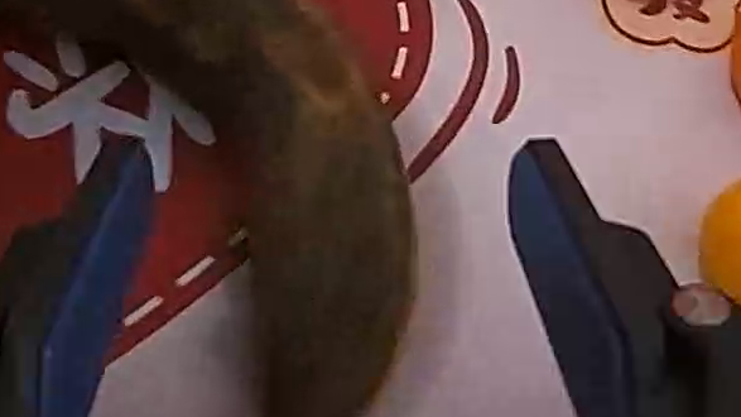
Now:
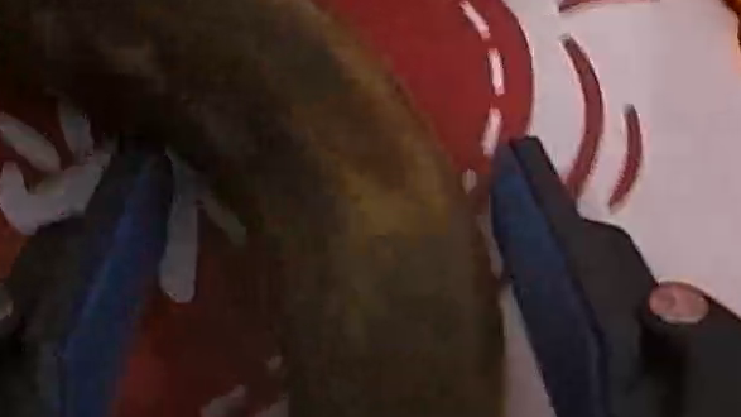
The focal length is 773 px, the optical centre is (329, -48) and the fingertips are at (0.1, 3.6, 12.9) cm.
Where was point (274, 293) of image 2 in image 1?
[241, 183]
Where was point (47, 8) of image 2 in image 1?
out of view
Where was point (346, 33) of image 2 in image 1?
out of view
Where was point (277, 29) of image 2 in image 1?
out of view
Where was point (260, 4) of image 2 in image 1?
out of view
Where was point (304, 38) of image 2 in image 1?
out of view
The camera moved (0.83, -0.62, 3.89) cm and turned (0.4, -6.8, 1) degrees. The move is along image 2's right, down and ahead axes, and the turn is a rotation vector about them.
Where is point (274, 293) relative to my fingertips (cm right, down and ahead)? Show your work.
Match in image 1: (241, 183)
Lens distortion: too large to triangulate
Depth by eye: about 9.8 cm
Right of the camera: about -0.8 cm
Down from the camera: about 4.7 cm
From the fingertips = (right, down, depth) - fingertips = (-0.8, 4.7, 9.8) - (0.1, 3.6, 12.9) = (-0.9, 1.1, -3.1) cm
Between the fingers? maybe
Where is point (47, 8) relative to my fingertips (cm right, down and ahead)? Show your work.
Match in image 1: out of view, so can't triangulate
Depth by eye: about 11.6 cm
Right of the camera: about -4.5 cm
Down from the camera: about 0.9 cm
From the fingertips = (right, down, depth) - fingertips = (-4.5, 0.9, 11.6) - (0.1, 3.6, 12.9) = (-4.6, -2.7, -1.3) cm
Between the fingers? no
